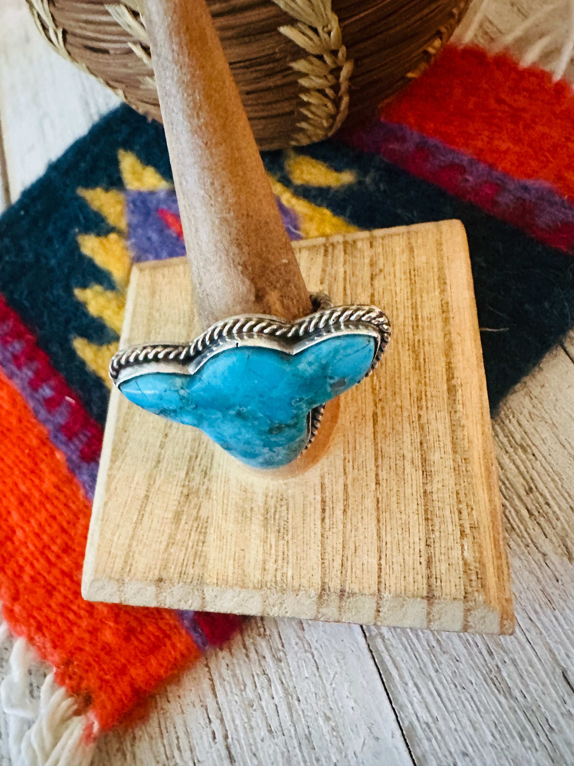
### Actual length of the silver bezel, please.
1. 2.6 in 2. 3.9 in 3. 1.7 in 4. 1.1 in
3. 1.7 in

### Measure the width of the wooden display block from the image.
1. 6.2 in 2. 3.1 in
2. 3.1 in

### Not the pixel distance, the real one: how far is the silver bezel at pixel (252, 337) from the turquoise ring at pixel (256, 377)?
0.3 in.

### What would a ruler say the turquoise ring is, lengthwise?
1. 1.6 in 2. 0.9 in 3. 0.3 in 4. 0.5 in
1. 1.6 in

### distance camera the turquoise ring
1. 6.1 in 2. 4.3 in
1. 6.1 in

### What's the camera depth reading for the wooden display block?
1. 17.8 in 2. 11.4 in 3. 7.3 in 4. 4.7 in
3. 7.3 in

